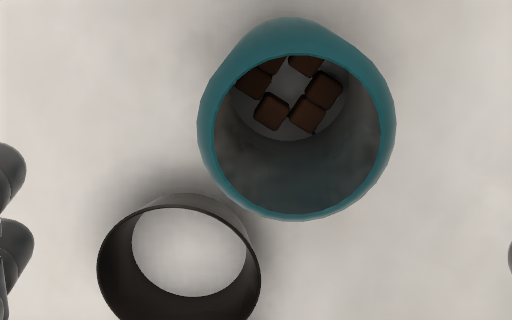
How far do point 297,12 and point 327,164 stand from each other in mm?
107

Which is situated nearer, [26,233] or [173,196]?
[26,233]

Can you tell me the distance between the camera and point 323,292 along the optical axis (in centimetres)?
37.8

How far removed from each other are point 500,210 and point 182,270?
0.835 ft

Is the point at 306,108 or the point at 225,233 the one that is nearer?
the point at 306,108

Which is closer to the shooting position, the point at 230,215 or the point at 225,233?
the point at 230,215

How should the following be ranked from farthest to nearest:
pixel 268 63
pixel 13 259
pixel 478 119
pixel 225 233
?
pixel 225 233
pixel 478 119
pixel 268 63
pixel 13 259

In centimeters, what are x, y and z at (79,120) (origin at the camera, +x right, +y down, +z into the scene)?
(-13.0, -2.9, 33.6)

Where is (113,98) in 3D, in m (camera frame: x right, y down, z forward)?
(-0.103, -0.044, 0.329)

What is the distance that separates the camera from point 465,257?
14.24 inches

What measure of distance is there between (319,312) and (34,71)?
0.29 meters

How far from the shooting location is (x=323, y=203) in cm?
22.8

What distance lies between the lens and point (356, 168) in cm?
23.6

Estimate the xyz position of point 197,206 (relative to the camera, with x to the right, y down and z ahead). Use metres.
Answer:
(-0.040, 0.032, 0.312)

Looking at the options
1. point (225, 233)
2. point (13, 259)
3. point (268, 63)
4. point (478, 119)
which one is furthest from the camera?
point (225, 233)

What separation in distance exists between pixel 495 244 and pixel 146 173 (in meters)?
0.28

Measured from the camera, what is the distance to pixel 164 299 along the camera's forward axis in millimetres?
377

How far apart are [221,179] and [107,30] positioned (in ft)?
0.56

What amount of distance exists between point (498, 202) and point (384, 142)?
7.92 inches

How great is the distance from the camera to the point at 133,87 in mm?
325

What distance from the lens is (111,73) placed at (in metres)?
0.32

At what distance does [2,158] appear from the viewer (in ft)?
0.38

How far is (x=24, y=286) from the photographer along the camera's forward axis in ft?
1.27
